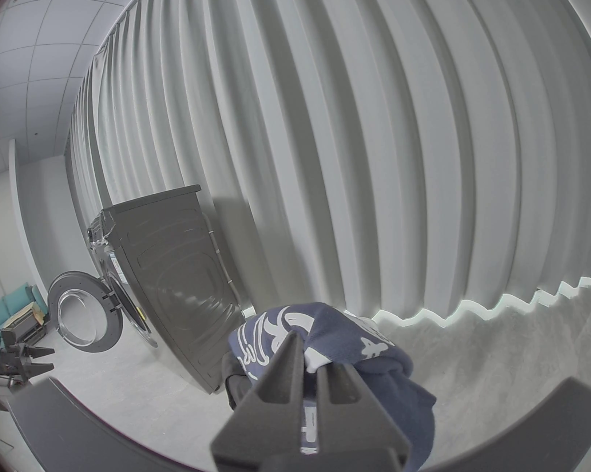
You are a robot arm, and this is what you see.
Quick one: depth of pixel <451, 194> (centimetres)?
Pixel <451, 194> sits about 54.1 centimetres away.
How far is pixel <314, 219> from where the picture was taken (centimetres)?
It's 77.2 centimetres away.
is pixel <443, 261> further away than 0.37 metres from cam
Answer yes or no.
yes
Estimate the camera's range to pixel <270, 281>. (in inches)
Around 41.6 inches.
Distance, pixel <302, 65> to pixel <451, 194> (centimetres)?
74.2 centimetres or so.
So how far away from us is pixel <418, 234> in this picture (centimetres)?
It's 65.5 centimetres away.
